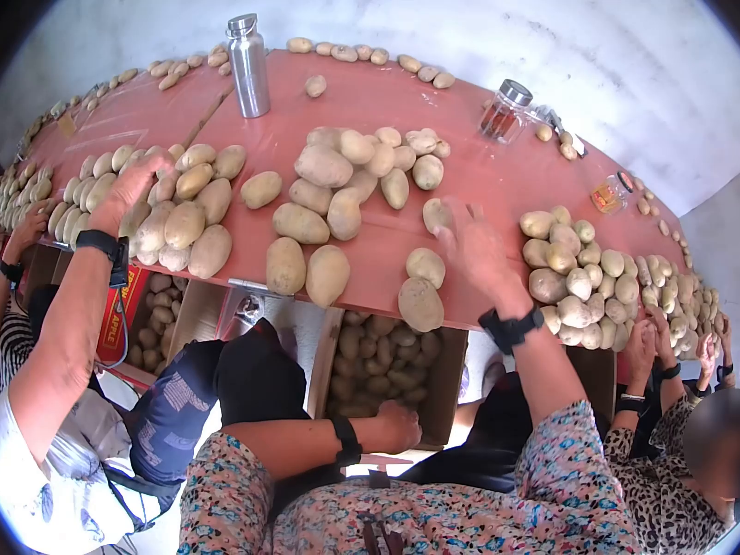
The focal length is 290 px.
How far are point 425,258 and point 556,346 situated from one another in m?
0.221

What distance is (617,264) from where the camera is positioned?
1.302 ft

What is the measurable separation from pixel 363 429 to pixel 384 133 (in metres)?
0.486

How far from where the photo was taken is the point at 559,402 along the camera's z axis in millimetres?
268

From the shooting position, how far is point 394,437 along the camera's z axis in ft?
1.120

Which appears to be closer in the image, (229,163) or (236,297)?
(229,163)

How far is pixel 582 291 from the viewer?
381 millimetres

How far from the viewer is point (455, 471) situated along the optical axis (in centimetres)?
39.7

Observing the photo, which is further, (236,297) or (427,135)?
(236,297)

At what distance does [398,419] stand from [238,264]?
1.131 ft

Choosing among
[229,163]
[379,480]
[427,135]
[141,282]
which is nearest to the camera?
[379,480]

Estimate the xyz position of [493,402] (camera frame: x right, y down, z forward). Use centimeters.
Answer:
(23.6, 23.7, 47.2)

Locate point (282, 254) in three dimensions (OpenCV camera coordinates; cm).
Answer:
(-11.6, -3.1, 36.6)

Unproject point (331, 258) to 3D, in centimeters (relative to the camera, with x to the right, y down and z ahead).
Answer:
(-5.1, -2.5, 38.0)

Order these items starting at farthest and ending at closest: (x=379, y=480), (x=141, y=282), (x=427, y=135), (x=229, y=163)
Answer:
(x=141, y=282), (x=427, y=135), (x=229, y=163), (x=379, y=480)

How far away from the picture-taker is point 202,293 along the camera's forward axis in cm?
55.2

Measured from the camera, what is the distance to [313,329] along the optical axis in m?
0.800

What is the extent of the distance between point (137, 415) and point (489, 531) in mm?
577

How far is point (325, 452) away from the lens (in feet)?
0.948

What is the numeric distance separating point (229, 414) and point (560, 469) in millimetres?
402

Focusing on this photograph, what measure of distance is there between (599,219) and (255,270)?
86.8 centimetres

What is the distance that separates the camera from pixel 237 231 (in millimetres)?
439

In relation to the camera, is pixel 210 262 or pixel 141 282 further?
pixel 141 282
